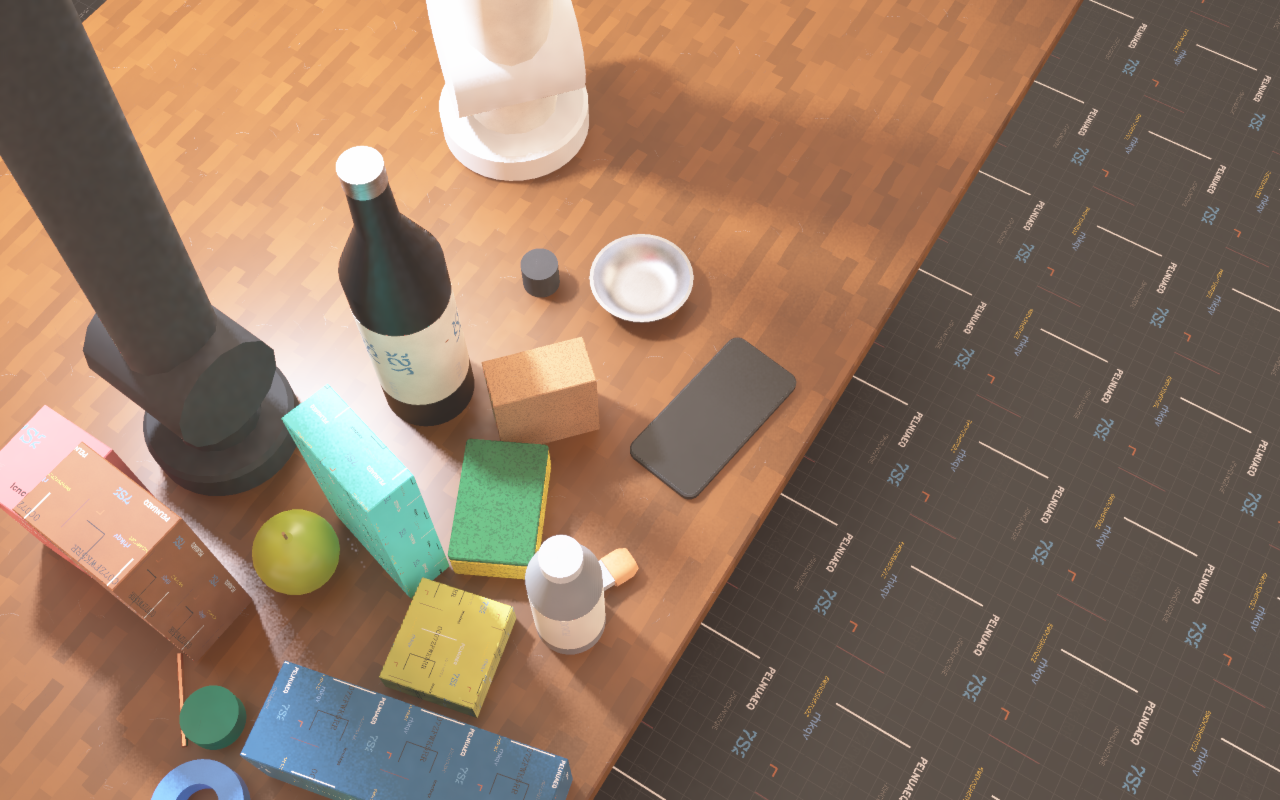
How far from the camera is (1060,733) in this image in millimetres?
1544

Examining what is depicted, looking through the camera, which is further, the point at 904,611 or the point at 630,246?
the point at 904,611

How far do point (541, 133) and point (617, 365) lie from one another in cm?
23.5

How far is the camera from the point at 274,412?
100.8 centimetres

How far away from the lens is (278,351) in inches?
42.27

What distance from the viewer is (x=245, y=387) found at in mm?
928

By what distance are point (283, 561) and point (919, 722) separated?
916 millimetres

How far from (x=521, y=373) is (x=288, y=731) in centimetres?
30.9

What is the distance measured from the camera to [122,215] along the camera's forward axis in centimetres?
74.3

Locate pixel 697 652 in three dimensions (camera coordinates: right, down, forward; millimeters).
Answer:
(73, 321, 1589)

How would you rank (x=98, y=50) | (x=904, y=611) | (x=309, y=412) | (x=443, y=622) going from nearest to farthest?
(x=309, y=412) → (x=443, y=622) → (x=98, y=50) → (x=904, y=611)

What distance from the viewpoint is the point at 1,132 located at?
0.666m

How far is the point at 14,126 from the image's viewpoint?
66.1 centimetres

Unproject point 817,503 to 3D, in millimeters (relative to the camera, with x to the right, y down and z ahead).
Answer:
(239, 139, 1682)

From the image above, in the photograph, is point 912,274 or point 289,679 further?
point 912,274

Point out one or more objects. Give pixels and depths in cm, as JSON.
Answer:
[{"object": "plug", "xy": [617, 567], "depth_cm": 96.7}, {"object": "box", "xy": [448, 647], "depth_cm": 92.6}]

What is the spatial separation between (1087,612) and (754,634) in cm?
43.3

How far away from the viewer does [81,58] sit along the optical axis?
65.8 centimetres
